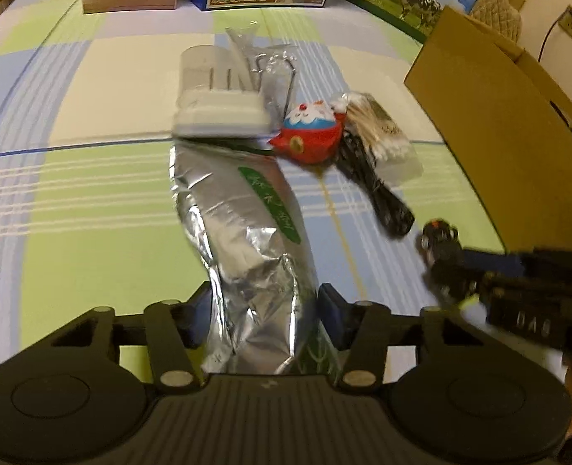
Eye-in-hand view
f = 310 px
Estimate the camera's range to the white plug adapter at [219, 116].
A. 185 mm
B. 99 mm
Answer: A. 185 mm
Let me know the depth of the silver foil pouch at [244, 217].
A. 31 mm
B. 68 mm
C. 148 mm
D. 325 mm
Answer: C. 148 mm
Which has more distance from the camera: the toy car at [438, 237] or point [477, 86]?
A. the toy car at [438, 237]
B. point [477, 86]
Answer: B. point [477, 86]
Could you estimate how far the red round toy at [311, 133] is from the camera?
A. 215 mm
B. 152 mm
C. 108 mm
Answer: A. 215 mm
Depth of point [69, 70] from the viewer?
A. 229 mm
B. 389 mm
Answer: A. 229 mm
For this image, determine the depth of point [232, 77].
A. 208 mm
B. 105 mm
Answer: A. 208 mm
